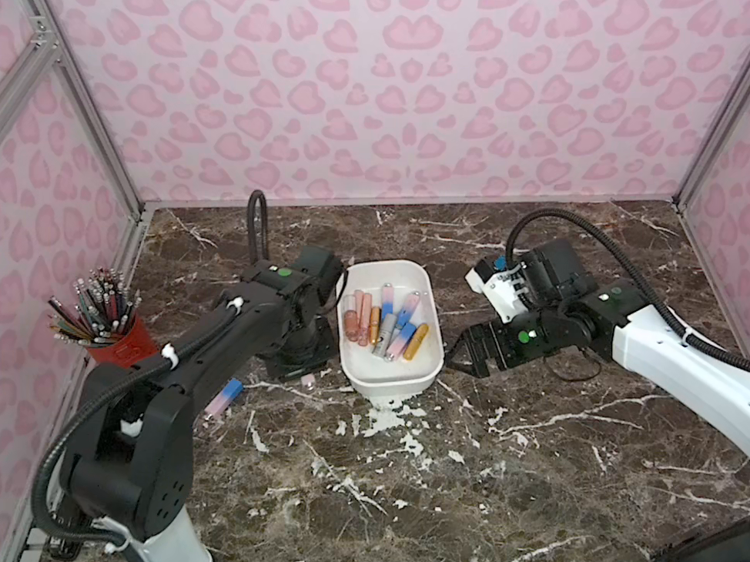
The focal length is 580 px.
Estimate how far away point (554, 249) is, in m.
0.669
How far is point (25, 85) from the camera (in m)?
0.857
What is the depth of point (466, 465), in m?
0.881
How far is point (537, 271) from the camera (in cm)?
68.9
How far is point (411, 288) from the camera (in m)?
1.072
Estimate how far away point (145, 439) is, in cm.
46.2
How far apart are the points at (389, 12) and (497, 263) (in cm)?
47.7
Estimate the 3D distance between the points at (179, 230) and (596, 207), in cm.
88.1
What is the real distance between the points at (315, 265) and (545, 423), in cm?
47.4
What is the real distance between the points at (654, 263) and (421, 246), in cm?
45.9
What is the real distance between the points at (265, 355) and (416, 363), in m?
0.293
